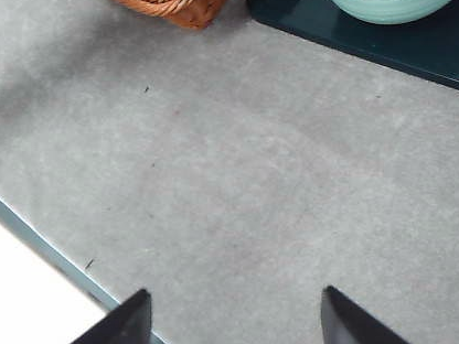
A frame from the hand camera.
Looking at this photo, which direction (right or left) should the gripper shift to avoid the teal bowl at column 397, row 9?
left
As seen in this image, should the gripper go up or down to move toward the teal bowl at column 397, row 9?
up
